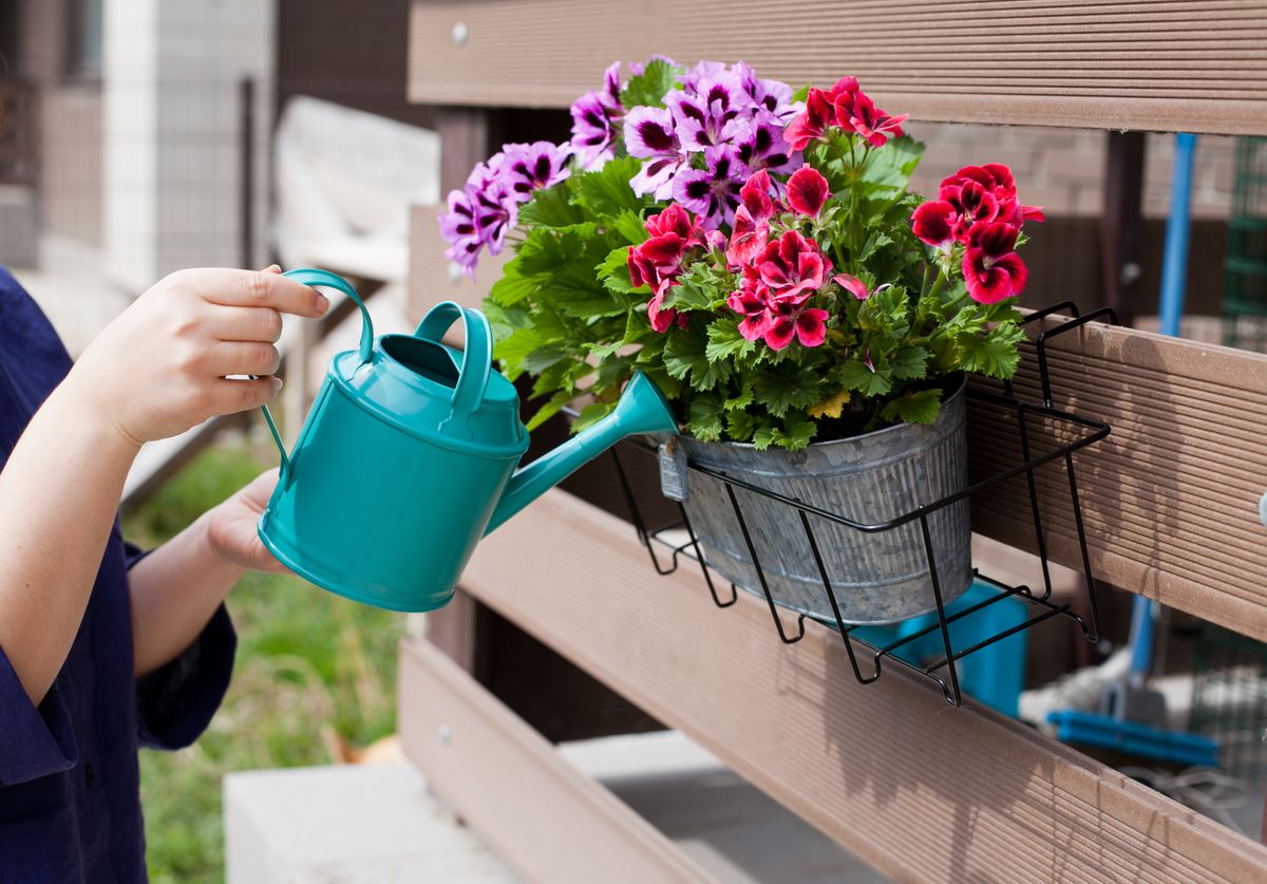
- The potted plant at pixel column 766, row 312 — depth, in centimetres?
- 136.1 cm
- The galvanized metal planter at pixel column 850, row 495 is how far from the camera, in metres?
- 1.444 m
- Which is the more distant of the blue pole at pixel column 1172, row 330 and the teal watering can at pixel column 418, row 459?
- The blue pole
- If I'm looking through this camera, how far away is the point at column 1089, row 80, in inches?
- 56.9 in
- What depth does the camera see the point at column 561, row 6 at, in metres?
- 2.069 m
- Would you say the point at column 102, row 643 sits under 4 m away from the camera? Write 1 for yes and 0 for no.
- 1
